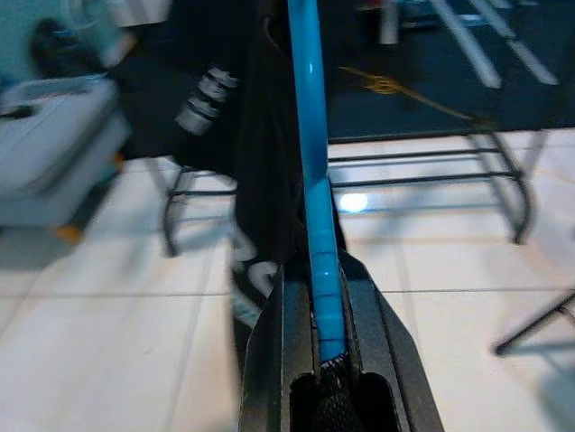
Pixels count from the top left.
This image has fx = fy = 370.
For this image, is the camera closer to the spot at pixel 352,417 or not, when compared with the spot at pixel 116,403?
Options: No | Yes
Yes
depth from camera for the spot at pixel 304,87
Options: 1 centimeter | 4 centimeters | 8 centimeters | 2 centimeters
8 centimeters
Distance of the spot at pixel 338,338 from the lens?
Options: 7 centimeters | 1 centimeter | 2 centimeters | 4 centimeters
7 centimeters
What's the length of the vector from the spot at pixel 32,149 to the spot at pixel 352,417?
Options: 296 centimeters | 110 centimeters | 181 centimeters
110 centimeters
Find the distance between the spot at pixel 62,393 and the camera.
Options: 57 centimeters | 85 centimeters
85 centimeters
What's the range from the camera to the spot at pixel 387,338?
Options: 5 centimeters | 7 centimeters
7 centimeters
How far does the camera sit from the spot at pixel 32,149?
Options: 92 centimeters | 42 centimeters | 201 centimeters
92 centimeters
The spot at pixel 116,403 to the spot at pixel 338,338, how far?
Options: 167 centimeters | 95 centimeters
95 centimeters
